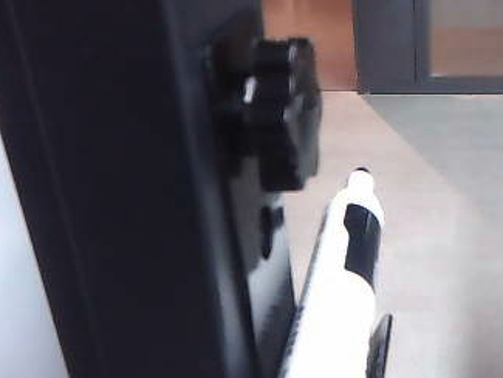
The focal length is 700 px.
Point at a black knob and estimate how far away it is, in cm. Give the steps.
Position in the image: (280, 96)
Edges: (281, 41), (281, 189)
Span in pixels = 189 − 41 = 148 px
Physical span ≈ 2.1 cm
Distance = focal length × physical span / span in pixels = 700 × 2.1 / 148 = 9.9 cm
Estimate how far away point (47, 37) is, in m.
0.087
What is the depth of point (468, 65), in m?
2.898
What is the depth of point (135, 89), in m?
0.087
